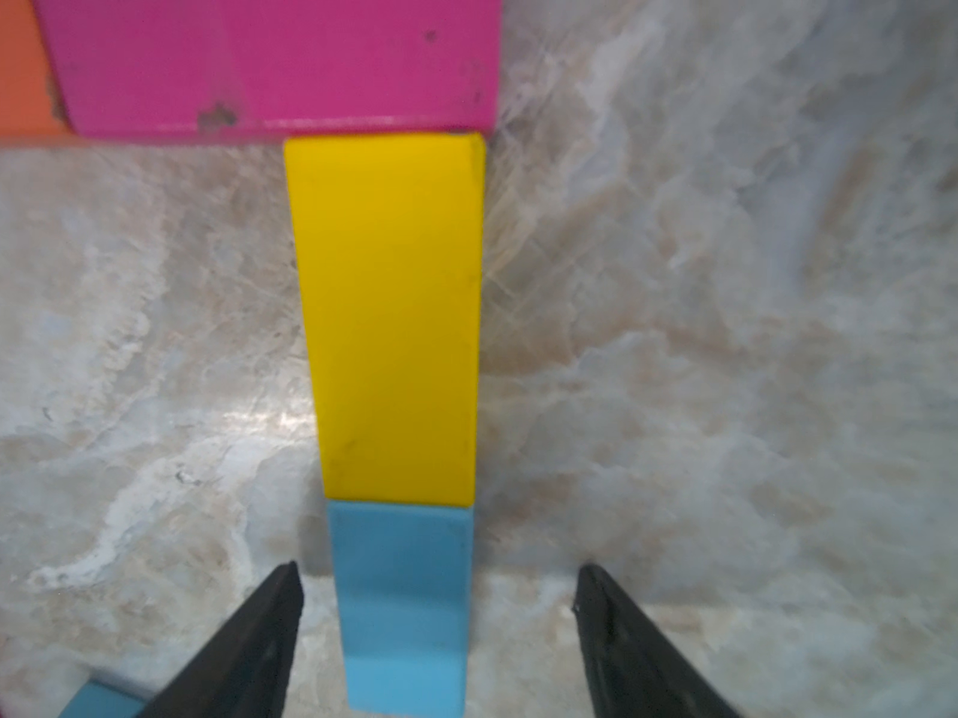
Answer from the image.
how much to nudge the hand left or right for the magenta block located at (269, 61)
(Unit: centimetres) Left by 2.5 cm
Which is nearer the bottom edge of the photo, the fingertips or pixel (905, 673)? Pixel (905, 673)
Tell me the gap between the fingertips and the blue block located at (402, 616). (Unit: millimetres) 13 mm
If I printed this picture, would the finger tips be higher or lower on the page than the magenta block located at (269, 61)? Lower
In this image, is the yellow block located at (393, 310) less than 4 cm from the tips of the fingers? Nope
